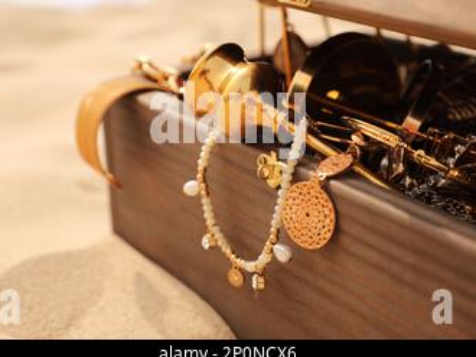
Operator: Give me the depth of the pearl bracelet. Round it.
Robot: 48 cm
Operator: Measure the width of the pearl bracelet from the image. Round it.
Robot: 5 cm
Operator: Whats the length of the gold charm near <313, 205>
Round it.
Robot: 4 cm
Operator: I'd like to know the width of the gold charm near <313, 205>. Round it.
Robot: 2 cm
